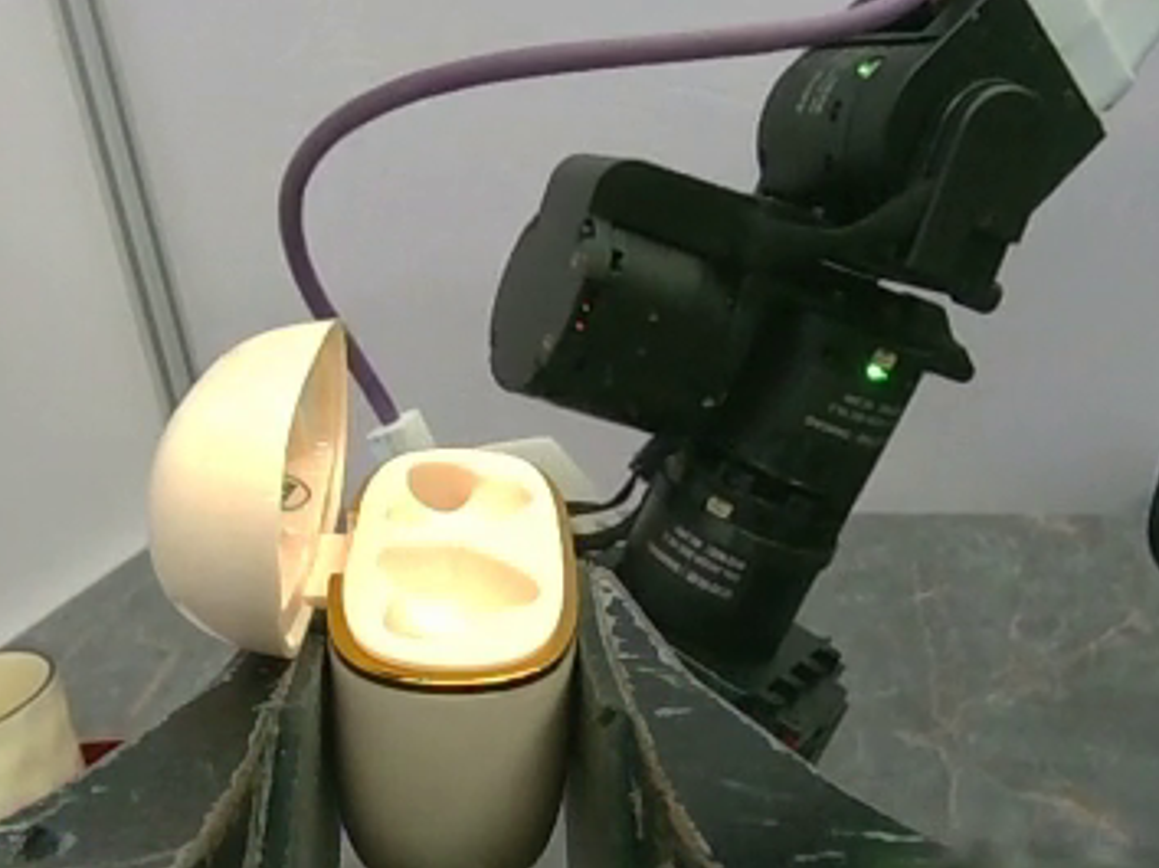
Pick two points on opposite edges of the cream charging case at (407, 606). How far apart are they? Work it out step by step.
Actual span ≈ 5.1 cm
Endpoints: (226, 358), (556, 810)
Span in the image = √((556 − 226)² + (810 − 358)²) = 560 px
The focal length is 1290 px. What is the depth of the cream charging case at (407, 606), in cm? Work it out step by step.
Distance from the camera = focal length × actual span ÷ span in the image = 1290 × 5.1 ÷ 560 = 11.7 cm
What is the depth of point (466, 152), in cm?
88.4
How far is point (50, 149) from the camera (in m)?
0.954
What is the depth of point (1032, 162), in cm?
33.5
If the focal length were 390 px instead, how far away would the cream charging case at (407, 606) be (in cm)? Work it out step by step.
Distance from the camera = focal length × actual span ÷ span in the image = 390 × 5.1 ÷ 560 = 3.6 cm
